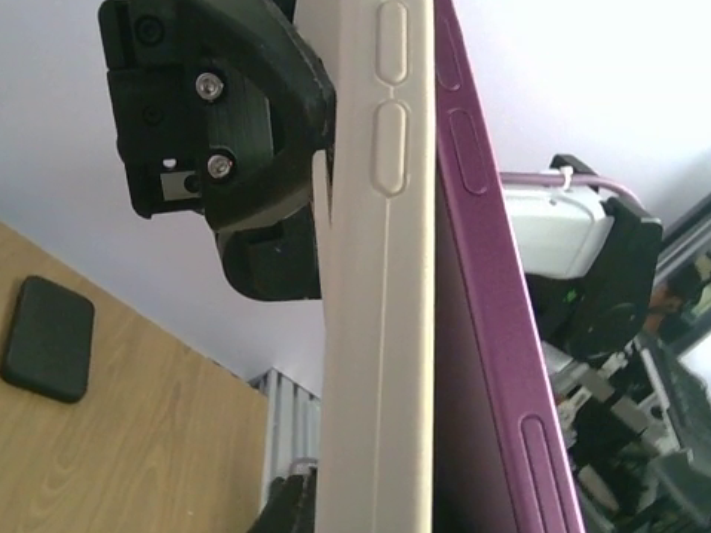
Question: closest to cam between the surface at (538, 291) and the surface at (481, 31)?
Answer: the surface at (538, 291)

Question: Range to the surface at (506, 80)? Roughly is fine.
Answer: approx. 685 millimetres

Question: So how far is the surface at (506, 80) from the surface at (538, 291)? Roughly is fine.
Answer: approx. 343 millimetres

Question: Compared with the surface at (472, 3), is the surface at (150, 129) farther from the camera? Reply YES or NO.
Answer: NO

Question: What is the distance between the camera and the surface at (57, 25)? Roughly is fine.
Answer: approx. 623 millimetres

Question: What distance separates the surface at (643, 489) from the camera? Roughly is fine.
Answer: approx. 3416 millimetres

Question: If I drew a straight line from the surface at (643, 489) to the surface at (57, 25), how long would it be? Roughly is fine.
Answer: approx. 3808 millimetres

